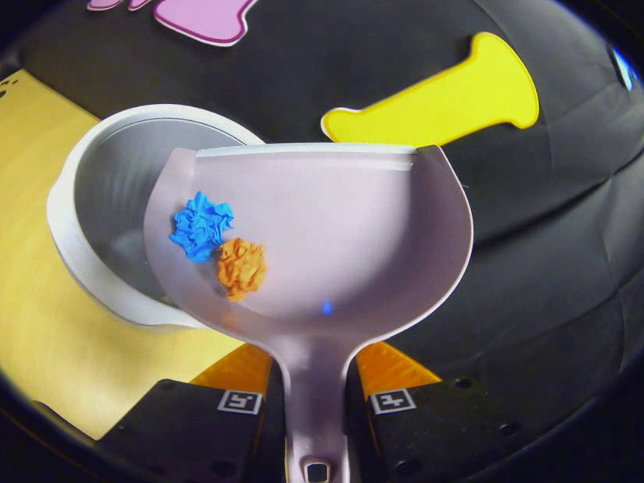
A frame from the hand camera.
Prompt: So how far is the orange paper wad at (242,267) from the blue paper wad at (201,225)? [cm] Leave out the unit.
Response: 4.4

Prompt: The orange paper wad at (242,267): how wide? [cm] Leave out the unit.
Response: 3.2

Prompt: what depth is the orange paper wad at (242,267) at
[cm] Leave out the unit.
Response: 14.6

